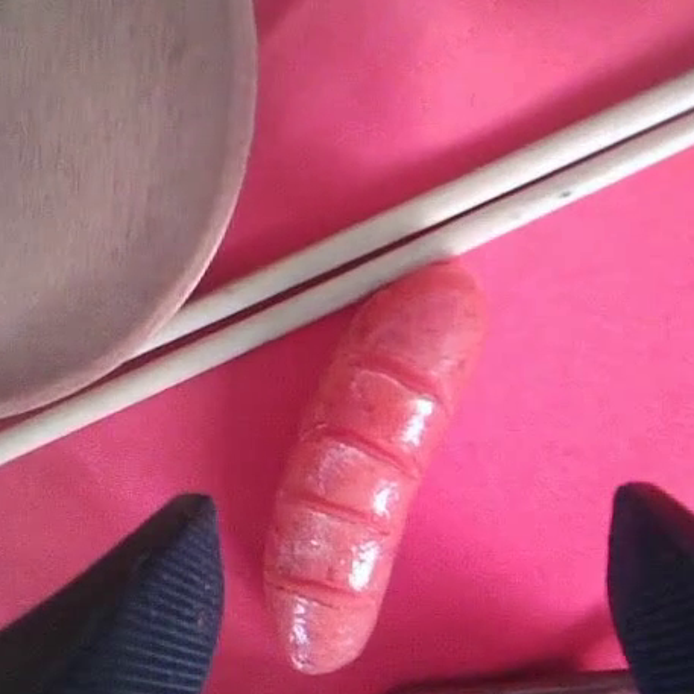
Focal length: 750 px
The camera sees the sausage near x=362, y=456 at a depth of 149 mm.
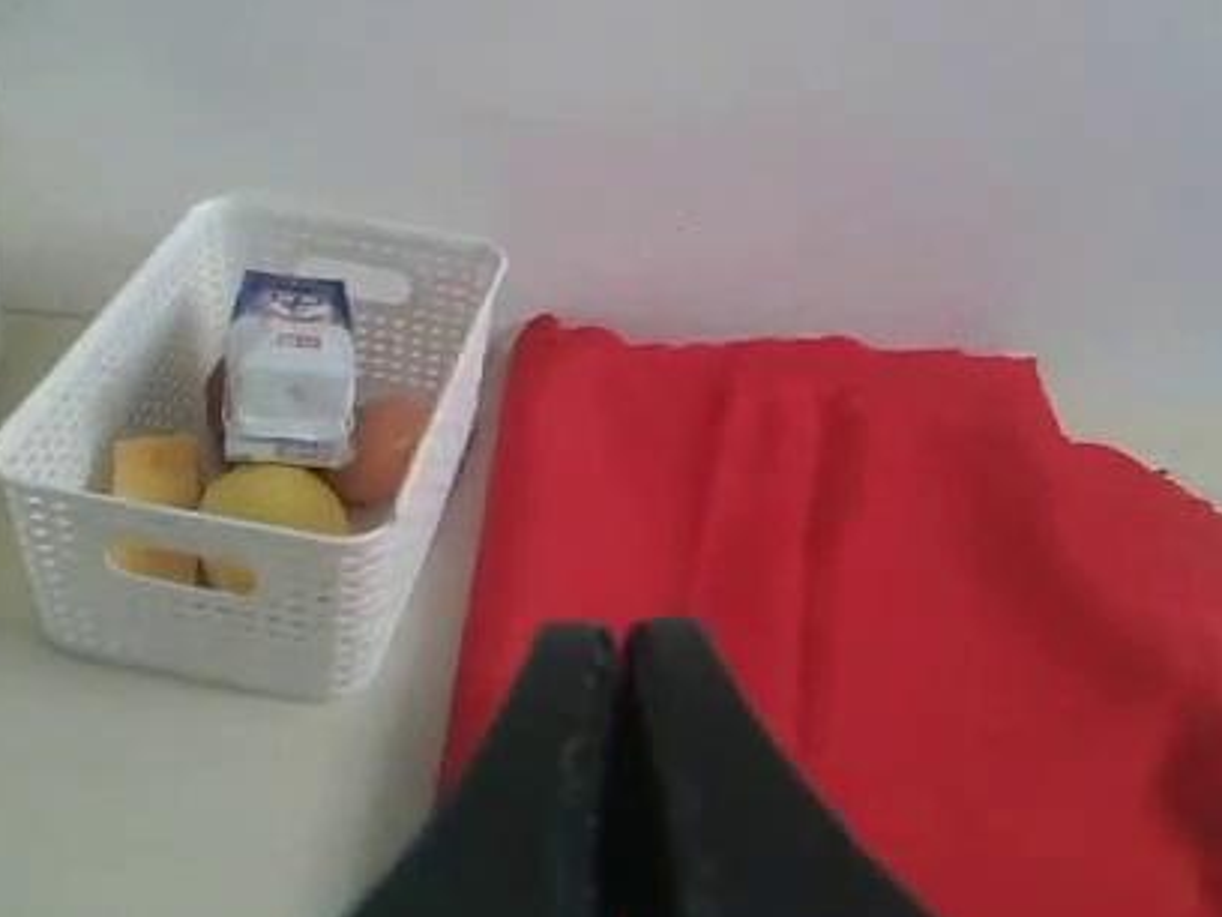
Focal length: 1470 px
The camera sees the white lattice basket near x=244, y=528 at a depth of 498 mm.
